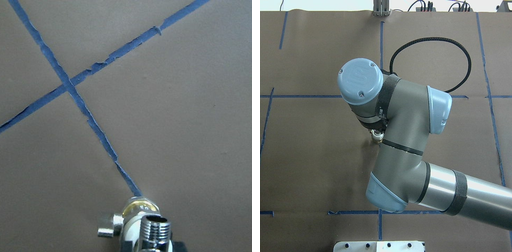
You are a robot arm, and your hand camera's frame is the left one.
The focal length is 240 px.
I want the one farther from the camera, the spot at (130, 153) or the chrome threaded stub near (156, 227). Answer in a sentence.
That would be the spot at (130, 153).
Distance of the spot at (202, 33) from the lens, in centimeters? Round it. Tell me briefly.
Close to 29 centimetres.
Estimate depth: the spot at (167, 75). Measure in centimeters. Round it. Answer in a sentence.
The camera is 29 centimetres from the spot at (167, 75).
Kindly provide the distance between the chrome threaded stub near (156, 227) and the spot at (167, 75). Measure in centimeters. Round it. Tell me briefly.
Roughly 19 centimetres in a straight line.
